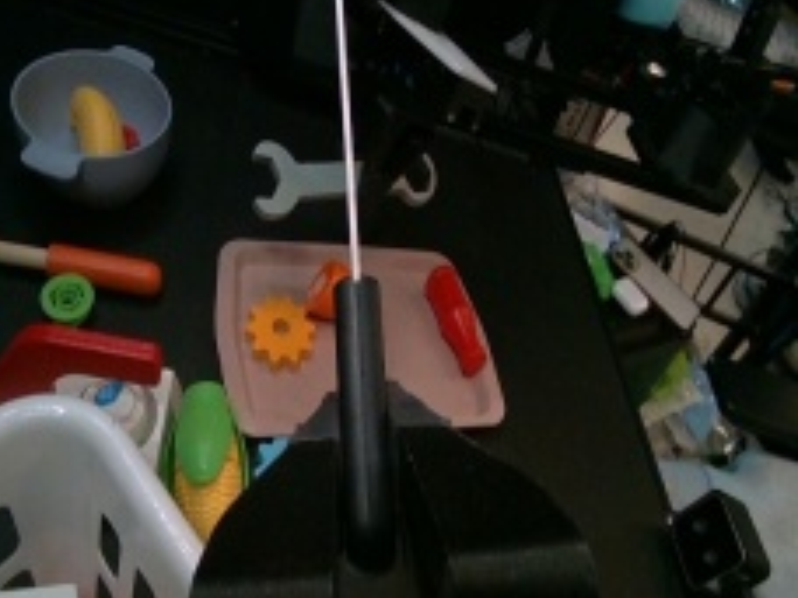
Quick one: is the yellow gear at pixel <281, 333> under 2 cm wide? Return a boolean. False
